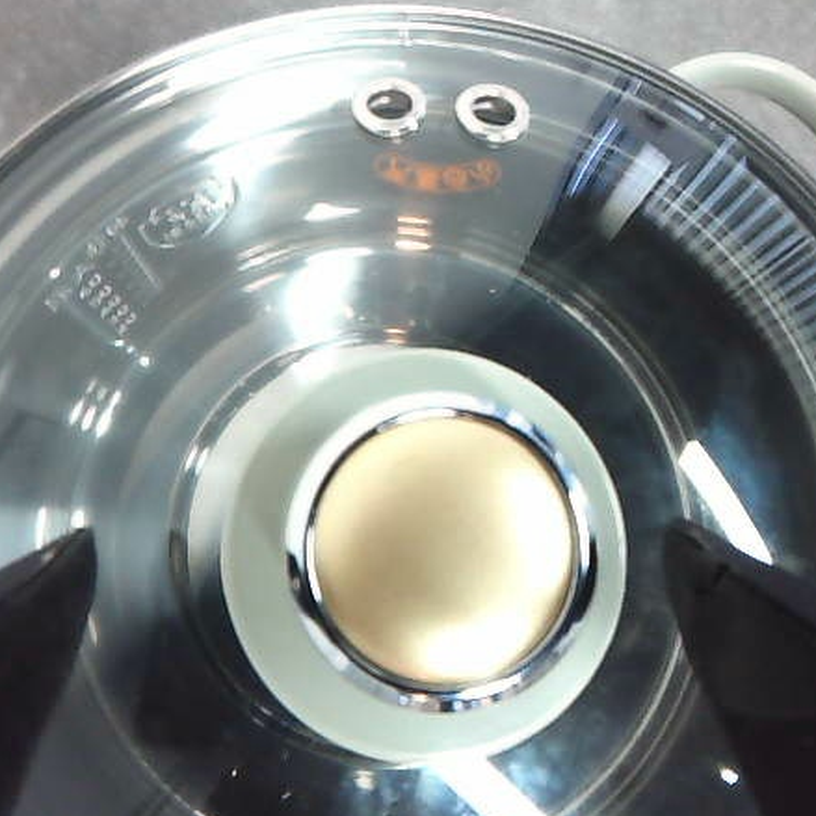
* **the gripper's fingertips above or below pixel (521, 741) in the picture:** Above
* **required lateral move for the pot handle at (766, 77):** Right
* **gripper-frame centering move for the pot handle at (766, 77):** Right: 4.0 in, then up: 2.7 in
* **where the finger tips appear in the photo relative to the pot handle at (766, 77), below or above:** Below
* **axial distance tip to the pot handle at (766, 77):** 4.9 in
